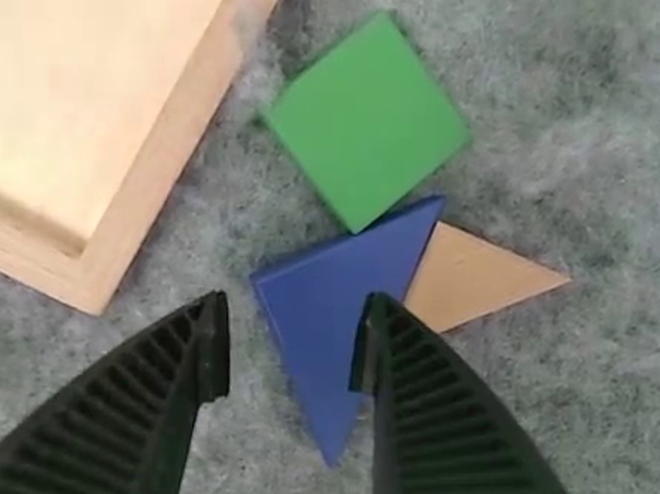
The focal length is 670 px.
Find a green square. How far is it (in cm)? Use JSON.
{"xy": [367, 122], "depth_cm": 15.1}
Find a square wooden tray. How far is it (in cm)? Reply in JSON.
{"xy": [21, 26], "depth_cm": 14.7}
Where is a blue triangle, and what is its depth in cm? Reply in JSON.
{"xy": [313, 293], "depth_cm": 15.3}
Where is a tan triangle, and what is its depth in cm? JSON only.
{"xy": [468, 278], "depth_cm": 15.6}
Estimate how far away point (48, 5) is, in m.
0.147
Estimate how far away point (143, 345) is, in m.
0.114
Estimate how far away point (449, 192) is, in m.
0.160
